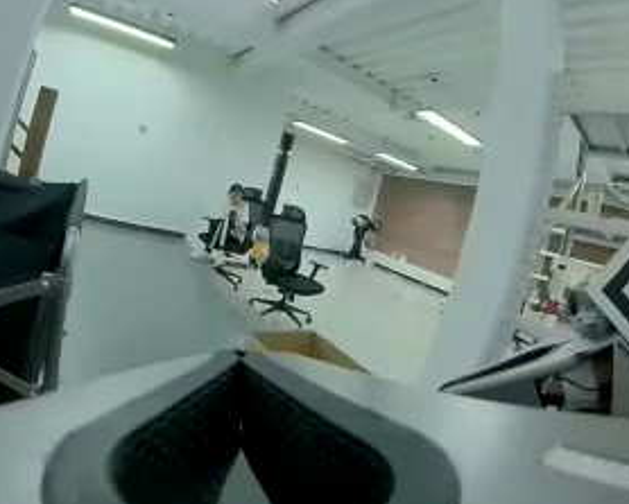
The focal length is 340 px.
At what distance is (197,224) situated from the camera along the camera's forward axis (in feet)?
13.69

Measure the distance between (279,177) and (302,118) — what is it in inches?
36.16

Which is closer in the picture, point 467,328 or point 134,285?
point 467,328

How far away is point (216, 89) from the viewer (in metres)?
3.81

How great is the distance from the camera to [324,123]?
4.77 m

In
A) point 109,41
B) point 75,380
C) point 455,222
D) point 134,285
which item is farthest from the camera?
point 455,222

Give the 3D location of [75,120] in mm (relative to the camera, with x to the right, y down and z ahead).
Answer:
(-2576, -1378, 2954)

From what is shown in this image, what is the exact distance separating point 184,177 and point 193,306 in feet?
7.15

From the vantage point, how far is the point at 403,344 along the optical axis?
343.3cm

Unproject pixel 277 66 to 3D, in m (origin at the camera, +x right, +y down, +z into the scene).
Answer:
(-0.438, -2.487, 4.154)

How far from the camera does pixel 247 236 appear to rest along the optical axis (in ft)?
12.85

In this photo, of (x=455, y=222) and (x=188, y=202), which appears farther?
(x=455, y=222)

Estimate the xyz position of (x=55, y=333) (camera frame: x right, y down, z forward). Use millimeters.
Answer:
(-416, 153, 469)

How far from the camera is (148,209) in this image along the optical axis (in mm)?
3731

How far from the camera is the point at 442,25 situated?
241.4 cm

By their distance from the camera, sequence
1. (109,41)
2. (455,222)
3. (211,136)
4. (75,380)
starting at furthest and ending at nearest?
(455,222) → (211,136) → (109,41) → (75,380)

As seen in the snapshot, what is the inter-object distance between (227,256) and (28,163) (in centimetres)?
229.3

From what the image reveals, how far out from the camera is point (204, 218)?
400.3 cm

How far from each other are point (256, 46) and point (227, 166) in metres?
1.61

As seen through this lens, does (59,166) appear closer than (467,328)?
No

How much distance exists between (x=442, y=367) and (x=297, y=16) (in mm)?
2926

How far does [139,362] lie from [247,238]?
8.447 feet

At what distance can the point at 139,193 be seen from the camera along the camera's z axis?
3.62 m
